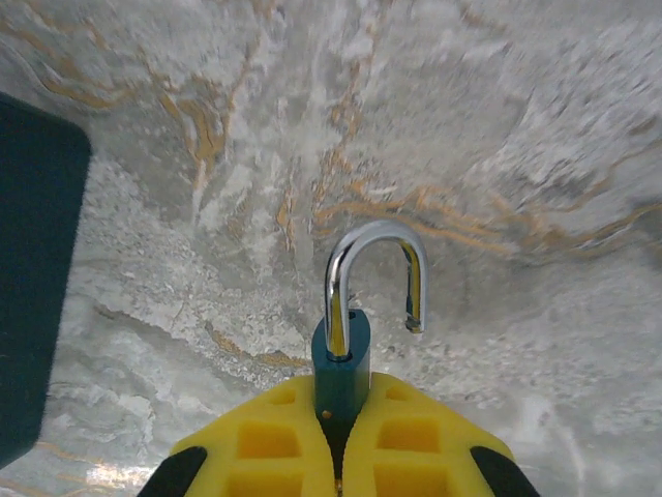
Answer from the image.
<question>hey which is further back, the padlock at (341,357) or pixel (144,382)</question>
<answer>pixel (144,382)</answer>
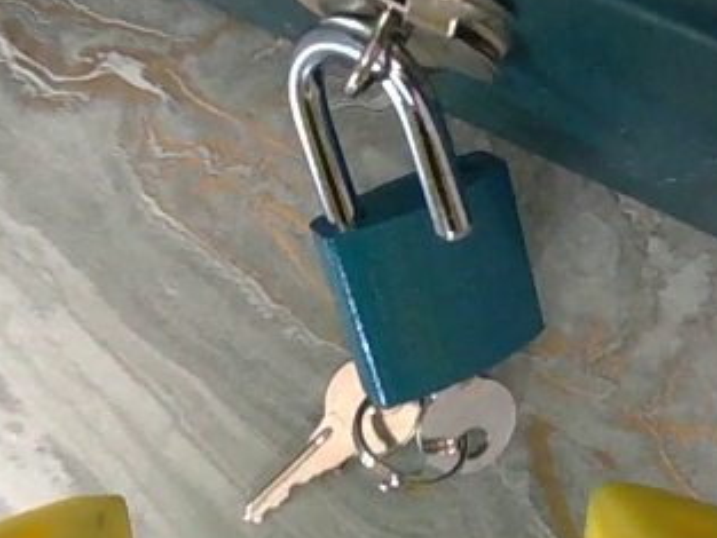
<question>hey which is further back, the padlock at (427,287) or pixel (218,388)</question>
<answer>pixel (218,388)</answer>
